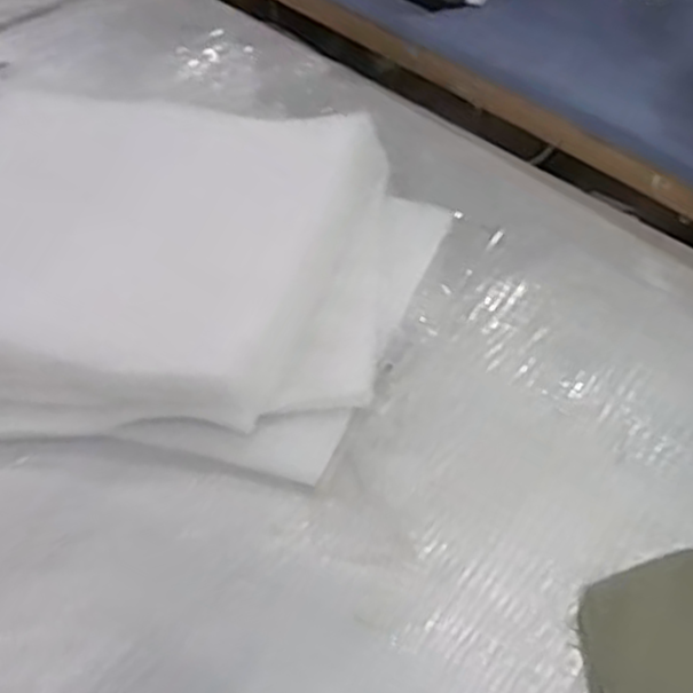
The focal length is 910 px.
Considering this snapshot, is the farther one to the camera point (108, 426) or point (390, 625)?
point (108, 426)

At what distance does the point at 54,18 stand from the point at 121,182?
2.405ft

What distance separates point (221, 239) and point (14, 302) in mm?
259

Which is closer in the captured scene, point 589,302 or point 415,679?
point 415,679

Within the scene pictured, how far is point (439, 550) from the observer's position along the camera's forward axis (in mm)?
953

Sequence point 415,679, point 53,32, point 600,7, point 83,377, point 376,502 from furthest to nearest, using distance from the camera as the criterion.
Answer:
point 53,32
point 600,7
point 83,377
point 376,502
point 415,679

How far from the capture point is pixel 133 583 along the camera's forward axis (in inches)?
37.17

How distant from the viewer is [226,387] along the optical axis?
1054mm

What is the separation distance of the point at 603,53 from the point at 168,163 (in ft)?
2.223

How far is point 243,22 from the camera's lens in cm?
171.7

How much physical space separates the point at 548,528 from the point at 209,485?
367mm

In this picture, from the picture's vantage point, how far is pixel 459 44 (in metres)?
1.449

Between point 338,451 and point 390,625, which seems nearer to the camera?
point 390,625

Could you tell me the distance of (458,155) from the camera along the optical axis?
4.609 ft

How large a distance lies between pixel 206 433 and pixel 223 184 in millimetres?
363

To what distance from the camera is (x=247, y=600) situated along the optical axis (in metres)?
0.926

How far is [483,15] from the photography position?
4.783ft

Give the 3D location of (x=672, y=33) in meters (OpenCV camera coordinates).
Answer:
(0.516, -0.494, 1.378)

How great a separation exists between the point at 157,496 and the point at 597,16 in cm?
102.5

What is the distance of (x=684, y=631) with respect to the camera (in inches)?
30.59

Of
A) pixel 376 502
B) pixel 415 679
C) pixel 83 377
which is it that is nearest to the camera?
pixel 415 679

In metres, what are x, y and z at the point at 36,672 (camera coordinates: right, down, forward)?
(-0.284, 0.306, 0.902)

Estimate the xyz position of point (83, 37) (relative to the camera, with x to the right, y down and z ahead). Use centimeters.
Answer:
(-46.7, -56.1, 174.5)
